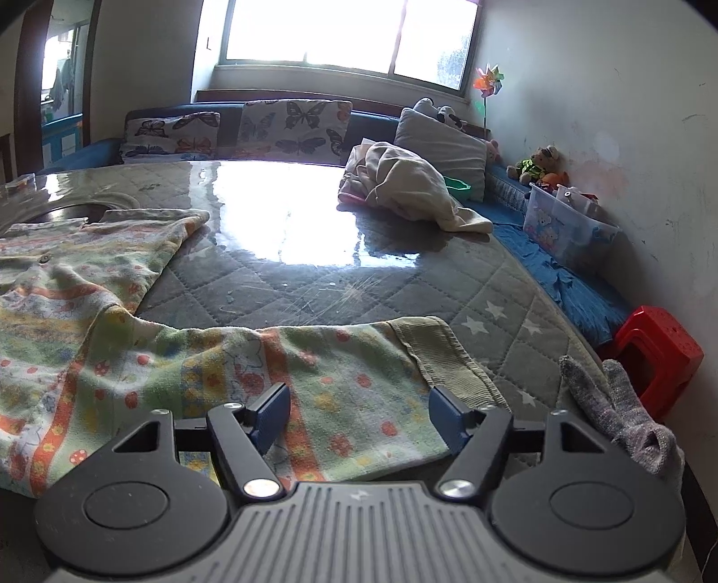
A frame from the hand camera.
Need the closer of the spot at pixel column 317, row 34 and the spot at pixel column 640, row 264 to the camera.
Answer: The spot at pixel column 640, row 264
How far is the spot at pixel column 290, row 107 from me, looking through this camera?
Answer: Approximately 1.54 m
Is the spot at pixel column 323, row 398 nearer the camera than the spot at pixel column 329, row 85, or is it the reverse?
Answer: The spot at pixel column 323, row 398
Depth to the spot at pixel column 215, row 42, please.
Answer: Approximately 1.66 m
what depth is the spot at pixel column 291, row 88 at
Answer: Approximately 2.07 m
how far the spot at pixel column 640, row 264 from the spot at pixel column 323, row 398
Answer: Approximately 1.54 m
